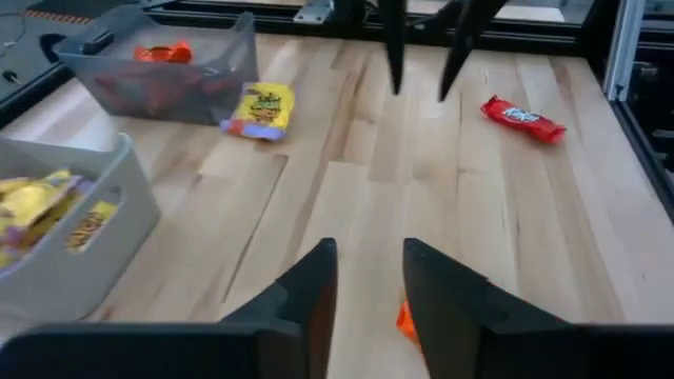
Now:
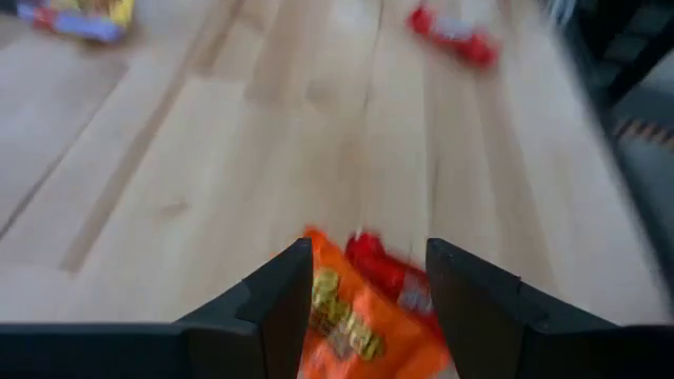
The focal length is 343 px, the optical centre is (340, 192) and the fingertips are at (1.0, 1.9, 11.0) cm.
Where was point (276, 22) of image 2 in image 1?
[383, 117]
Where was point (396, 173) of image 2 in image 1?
[487, 234]
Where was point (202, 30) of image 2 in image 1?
[332, 127]
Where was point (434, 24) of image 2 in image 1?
[505, 110]
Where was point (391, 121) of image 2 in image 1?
[478, 193]
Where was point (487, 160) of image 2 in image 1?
[559, 222]
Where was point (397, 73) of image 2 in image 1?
[479, 154]
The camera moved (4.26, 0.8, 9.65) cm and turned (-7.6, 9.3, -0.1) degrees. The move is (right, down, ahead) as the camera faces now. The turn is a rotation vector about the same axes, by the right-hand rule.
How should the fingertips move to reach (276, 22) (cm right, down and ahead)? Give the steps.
Same point in image 1: (383, 117)
Lens distortion: small
With the camera's turn undone = (383, 117) rotated by (7.6, -9.3, 0.1) degrees = (328, 68)
Parallax in x = 328 - 276 = 52 px
Pixels from centre = 328 - 340 = -12 px
Depth = (focal length · move right - pixels from centre · move ahead) / parallax = (343 · 4.26 - (-12) · 9.65) / 52 = (1461.18 - (-115.8)) / 52 = 1576.98 / 52 = 30.3 cm
Right of the camera = (x - centre x) · depth / focal length = (276 - 340) · 30.3 / 343 = -5.7 cm
Down from the camera = (y - centre y) · depth / focal length = (22 - 192) · 30.3 / 343 = -15.0 cm
From the fingertips = (right, down, depth) - fingertips = (-5.7, -15.0, 30.3) - (1.0, 1.9, 11.0) = (-6.7, -16.9, 19.3) cm
Between the fingers? no
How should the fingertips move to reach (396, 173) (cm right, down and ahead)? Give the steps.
Same point in image 1: (487, 234)
Lens distortion: small
With the camera's turn undone = (487, 234) rotated by (7.6, -9.3, 0.1) degrees = (424, 187)
Parallax in x = 424 - 396 = 28 px
Pixels from centre = 424 - 340 = 84 px
Depth = (focal length · move right - pixels from centre · move ahead) / parallax = (343 · 4.26 - 84 · 9.65) / 28 = (1461.18 - 810.6) / 28 = 650.58 / 28 = 23.2 cm
Right of the camera = (x - centre x) · depth / focal length = (396 - 340) · 23.2 / 343 = 3.8 cm
Down from the camera = (y - centre y) · depth / focal length = (173 - 192) · 23.2 / 343 = -1.3 cm
From the fingertips = (right, down, depth) - fingertips = (3.8, -1.3, 23.2) - (1.0, 1.9, 11.0) = (2.8, -3.2, 12.2) cm
Between the fingers? no
